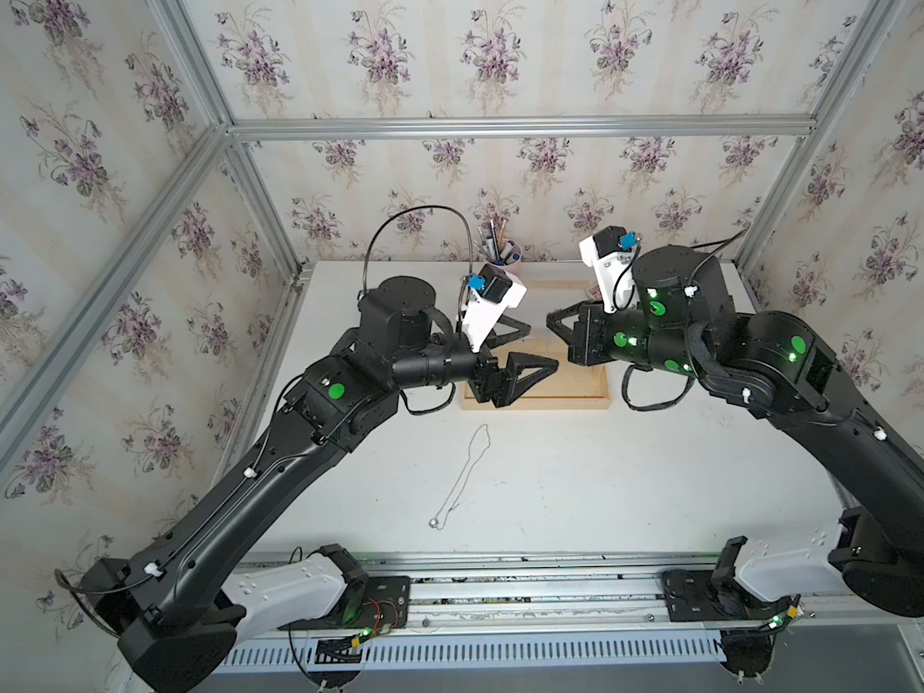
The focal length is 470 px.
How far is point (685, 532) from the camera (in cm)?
82.7
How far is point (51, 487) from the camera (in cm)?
60.5
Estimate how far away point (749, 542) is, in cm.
66.0
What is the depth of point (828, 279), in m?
0.984
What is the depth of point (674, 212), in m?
1.174
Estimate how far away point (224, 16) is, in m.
0.819
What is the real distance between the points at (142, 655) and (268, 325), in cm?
88.8
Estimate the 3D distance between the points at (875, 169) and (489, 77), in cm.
73.3
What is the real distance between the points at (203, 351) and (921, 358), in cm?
126.7
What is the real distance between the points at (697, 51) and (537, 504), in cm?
89.4
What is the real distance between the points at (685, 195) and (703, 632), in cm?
88.3
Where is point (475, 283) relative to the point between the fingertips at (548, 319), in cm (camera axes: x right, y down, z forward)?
-8.5, -4.0, -9.4
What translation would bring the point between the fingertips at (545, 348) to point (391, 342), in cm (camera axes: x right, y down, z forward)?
-15.9, -1.7, -13.3
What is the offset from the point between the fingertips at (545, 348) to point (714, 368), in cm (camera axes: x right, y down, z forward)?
12.8, 0.1, -19.0
